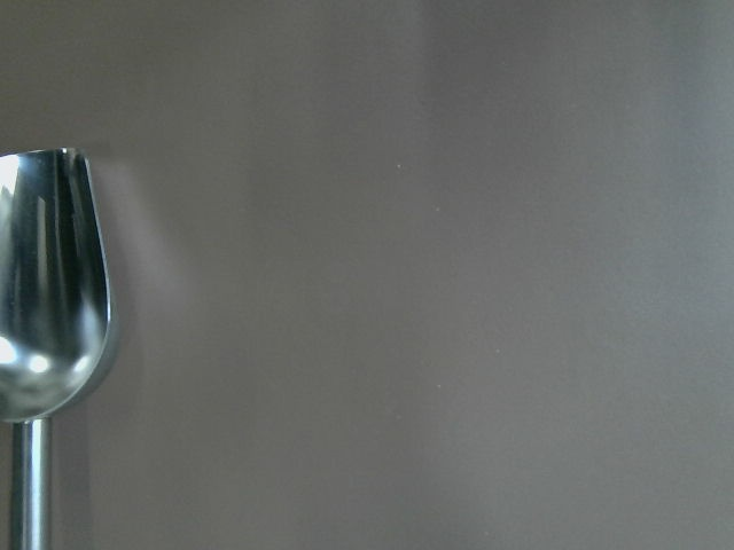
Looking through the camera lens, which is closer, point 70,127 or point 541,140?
point 541,140

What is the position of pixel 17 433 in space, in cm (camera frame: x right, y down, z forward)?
(-20.6, 9.5, 31.1)

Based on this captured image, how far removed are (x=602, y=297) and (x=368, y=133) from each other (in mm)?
153

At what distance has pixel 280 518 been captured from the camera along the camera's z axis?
1.000ft

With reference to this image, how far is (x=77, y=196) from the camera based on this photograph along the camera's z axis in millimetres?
302

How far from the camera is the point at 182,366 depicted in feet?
1.00

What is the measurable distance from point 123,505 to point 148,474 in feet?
0.08

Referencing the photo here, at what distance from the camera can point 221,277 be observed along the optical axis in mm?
301

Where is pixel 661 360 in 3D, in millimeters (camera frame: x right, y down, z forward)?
(155, 46, 280)

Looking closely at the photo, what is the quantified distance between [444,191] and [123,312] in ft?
0.64

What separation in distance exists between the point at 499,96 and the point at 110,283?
241mm

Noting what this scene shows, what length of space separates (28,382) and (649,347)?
0.34 m

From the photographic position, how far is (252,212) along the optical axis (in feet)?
0.97

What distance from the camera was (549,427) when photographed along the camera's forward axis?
28.8 cm

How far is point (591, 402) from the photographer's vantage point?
28.5 cm

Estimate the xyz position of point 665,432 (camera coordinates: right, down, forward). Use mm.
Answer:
(158, 85, 282)

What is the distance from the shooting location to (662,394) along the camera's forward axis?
281 millimetres

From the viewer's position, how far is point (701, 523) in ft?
0.93

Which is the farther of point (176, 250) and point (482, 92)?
point (176, 250)

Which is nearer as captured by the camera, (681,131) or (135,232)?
(681,131)

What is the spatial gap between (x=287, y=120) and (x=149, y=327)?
0.465 ft
